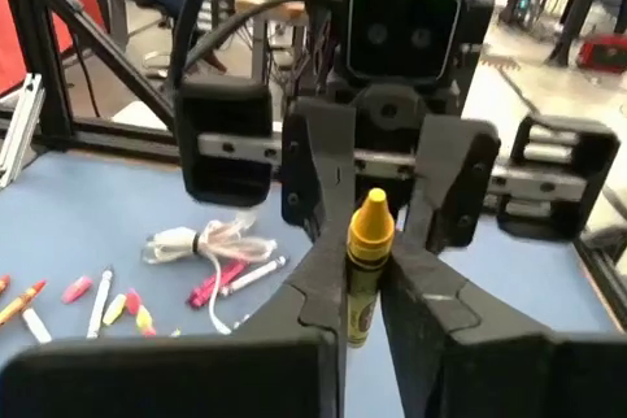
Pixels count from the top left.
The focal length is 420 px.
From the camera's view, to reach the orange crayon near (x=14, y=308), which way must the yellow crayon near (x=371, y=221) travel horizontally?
Left

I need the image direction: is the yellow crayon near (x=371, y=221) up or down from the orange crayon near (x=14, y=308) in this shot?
Up

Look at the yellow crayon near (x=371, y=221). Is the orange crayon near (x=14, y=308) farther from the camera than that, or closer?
Farther

